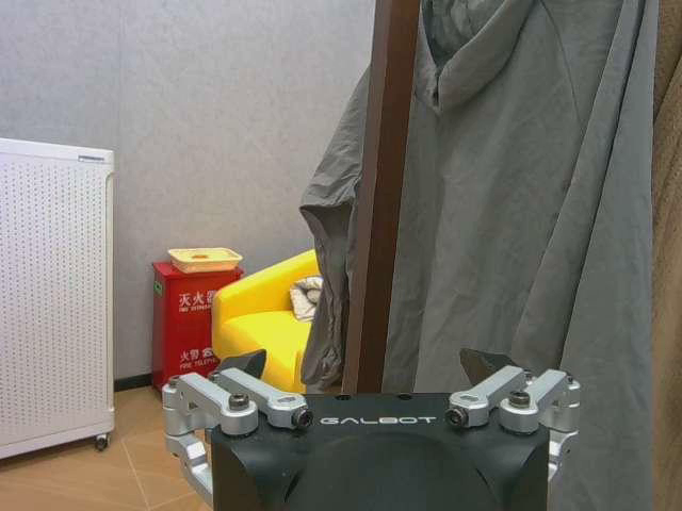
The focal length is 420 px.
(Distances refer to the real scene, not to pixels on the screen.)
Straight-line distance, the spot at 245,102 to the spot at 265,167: 32 cm.
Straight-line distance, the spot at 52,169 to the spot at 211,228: 78 cm.
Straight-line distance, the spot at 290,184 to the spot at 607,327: 202 cm.
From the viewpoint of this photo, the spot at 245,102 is 198 cm away.
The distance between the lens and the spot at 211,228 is 200 cm.
